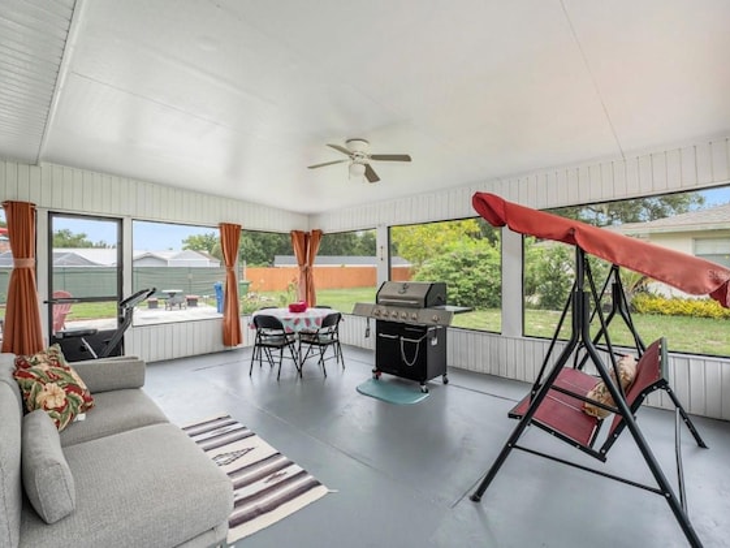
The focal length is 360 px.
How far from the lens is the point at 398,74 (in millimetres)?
2274

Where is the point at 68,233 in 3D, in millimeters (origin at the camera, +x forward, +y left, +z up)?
(4419, 3796, 514)

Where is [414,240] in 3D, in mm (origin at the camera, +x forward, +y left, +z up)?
(6030, -819, 565)

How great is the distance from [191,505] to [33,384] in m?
1.33

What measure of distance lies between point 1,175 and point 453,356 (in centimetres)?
593

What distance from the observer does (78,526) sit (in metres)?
1.21

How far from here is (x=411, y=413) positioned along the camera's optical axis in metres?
3.45

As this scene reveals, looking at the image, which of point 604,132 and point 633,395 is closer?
point 633,395

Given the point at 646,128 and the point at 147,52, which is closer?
the point at 147,52

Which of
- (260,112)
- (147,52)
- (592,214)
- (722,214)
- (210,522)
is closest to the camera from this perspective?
(210,522)

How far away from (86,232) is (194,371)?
2.32 metres

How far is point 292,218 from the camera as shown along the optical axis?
23.0ft

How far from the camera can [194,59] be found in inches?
82.7

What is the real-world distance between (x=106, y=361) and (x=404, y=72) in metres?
3.05

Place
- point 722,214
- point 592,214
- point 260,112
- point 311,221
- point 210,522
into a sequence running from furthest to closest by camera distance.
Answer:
point 311,221, point 592,214, point 722,214, point 260,112, point 210,522

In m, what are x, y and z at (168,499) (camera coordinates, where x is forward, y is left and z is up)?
(1.38, 0.78, -0.89)

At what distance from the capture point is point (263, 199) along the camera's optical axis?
235 inches

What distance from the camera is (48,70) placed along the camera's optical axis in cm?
210

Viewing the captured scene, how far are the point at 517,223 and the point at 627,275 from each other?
10.1ft

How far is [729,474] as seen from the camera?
8.22 ft

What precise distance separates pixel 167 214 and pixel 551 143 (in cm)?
502

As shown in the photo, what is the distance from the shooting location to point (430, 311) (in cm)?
401
